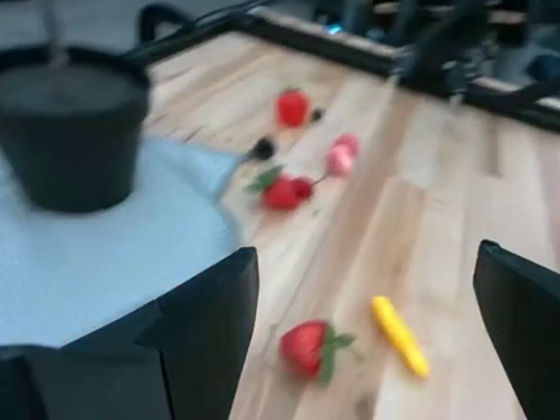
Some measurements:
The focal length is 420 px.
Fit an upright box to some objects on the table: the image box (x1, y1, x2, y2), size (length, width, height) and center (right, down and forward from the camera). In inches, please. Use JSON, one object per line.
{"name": "red strawberry", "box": [279, 320, 355, 385], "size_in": [1.9, 1.2, 1.1], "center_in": [1.1, 3.5, 10.4]}

